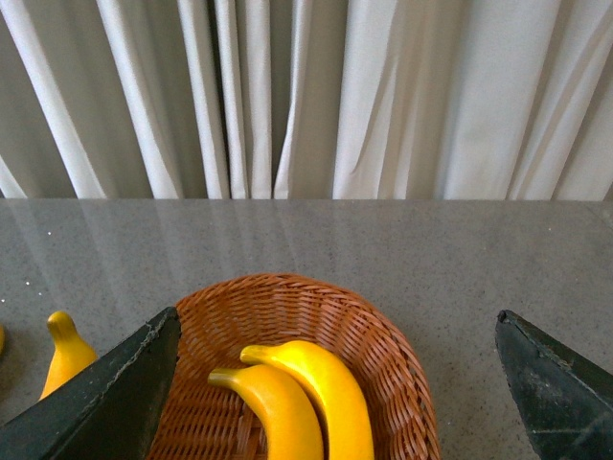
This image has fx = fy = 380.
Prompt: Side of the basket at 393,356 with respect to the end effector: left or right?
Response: right

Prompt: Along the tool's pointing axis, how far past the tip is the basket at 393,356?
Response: 5.5in

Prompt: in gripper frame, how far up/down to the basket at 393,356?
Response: down 6.6in

